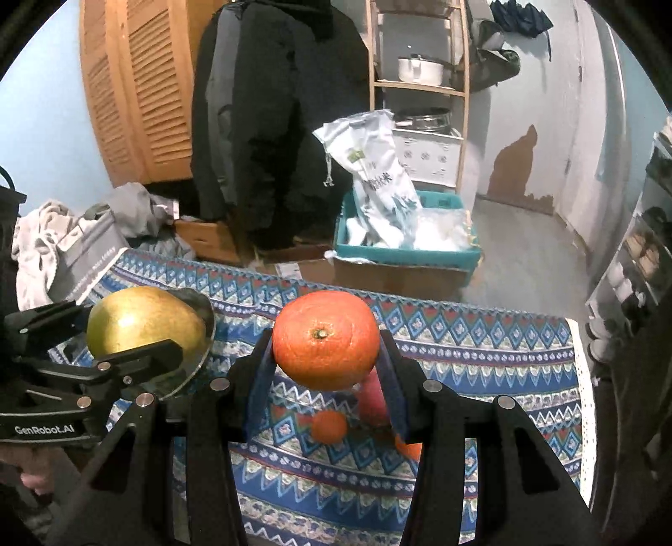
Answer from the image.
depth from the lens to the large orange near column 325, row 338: 9.2 cm.
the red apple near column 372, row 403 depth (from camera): 26.6 cm.
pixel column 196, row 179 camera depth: 71.3 cm.
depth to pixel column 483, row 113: 76.0 cm.
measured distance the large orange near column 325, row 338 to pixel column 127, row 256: 75.8 cm.
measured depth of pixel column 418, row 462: 24.4 cm.
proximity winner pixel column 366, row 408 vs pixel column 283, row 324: Pixel column 283, row 324.
